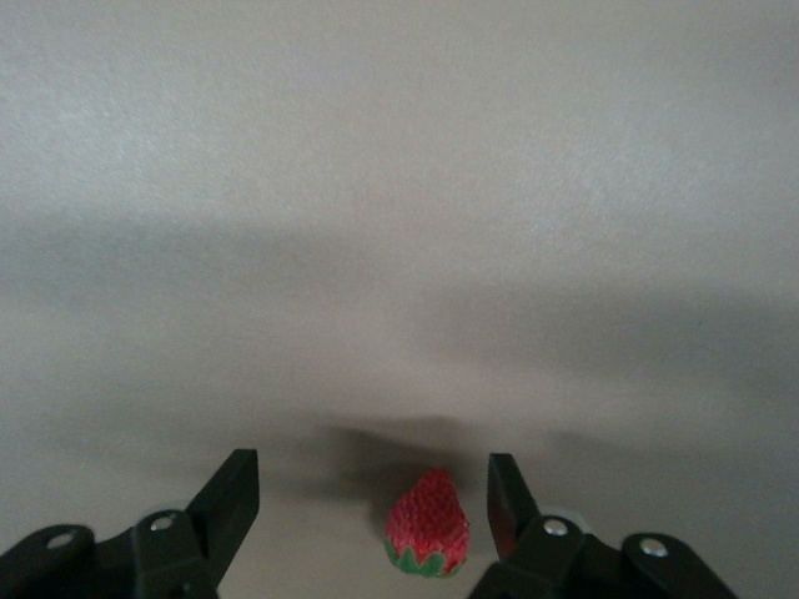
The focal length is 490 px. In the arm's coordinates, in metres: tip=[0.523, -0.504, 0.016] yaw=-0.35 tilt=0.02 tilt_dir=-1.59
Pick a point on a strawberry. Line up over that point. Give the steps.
Strawberry: pixel (428, 524)
Spot straight below the gripper: (375, 463)
Error right in the picture: about 0.019 m
Error up in the picture: about -0.013 m
Picture right, in the arm's axes = (cos(yaw), sin(yaw)) = (cos(-0.35), sin(-0.35)) = (0.939, -0.343)
Picture up, in the arm's axes = (-sin(yaw), cos(yaw)) = (0.343, 0.939)
Move = error right * picture right + error up * picture up = 0.019 * (0.939, -0.343) + (-0.013) * (0.343, 0.939) = (0.013, -0.019) m
Goal = tip + move = (0.523, -0.504) + (0.013, -0.019) = (0.536, -0.523) m
Length of the move = sqrt(0.013^2 + (-0.019)^2) = 0.023 m
Already lined up (within 0.02 m)? 0.023 >= 0.02, so no
